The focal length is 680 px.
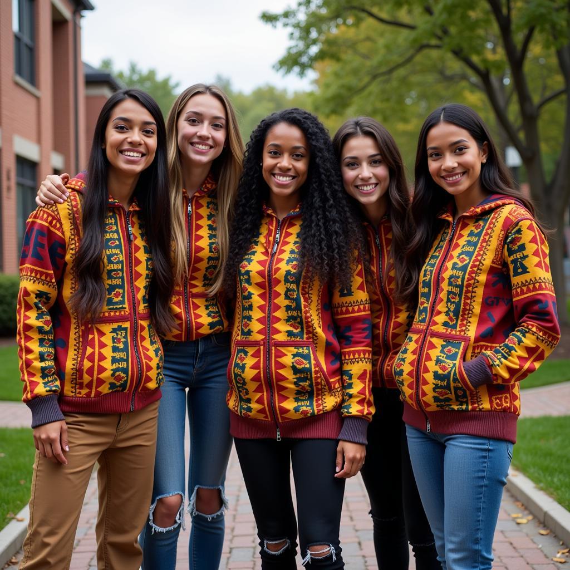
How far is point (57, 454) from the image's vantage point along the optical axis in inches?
112

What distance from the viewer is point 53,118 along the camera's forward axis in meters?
20.4

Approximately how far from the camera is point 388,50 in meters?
14.9

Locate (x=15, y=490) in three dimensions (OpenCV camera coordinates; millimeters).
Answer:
(-2131, 1628, 5367)

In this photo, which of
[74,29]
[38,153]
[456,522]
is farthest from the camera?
[74,29]

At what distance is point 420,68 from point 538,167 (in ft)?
15.4

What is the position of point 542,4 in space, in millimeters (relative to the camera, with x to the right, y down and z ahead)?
(4151, -4518, 10930)

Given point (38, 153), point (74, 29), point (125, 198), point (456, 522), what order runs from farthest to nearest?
point (74, 29) > point (38, 153) > point (125, 198) > point (456, 522)

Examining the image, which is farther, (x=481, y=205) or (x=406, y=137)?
(x=406, y=137)

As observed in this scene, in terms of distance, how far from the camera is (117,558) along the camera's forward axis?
10.5 ft

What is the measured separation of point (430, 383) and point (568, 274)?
1169 inches

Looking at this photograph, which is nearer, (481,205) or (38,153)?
(481,205)

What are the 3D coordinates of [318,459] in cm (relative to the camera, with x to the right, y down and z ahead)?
(15, 78, 304)

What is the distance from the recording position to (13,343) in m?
13.6

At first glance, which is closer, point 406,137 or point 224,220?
point 224,220

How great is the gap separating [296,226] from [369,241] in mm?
386

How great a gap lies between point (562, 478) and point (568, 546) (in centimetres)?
99

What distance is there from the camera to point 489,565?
275 centimetres

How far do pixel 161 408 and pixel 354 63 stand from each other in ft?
45.0

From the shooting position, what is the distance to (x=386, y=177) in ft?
11.0

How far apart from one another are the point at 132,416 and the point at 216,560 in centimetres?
100

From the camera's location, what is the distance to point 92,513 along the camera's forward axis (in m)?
5.44

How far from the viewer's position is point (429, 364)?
9.22 feet
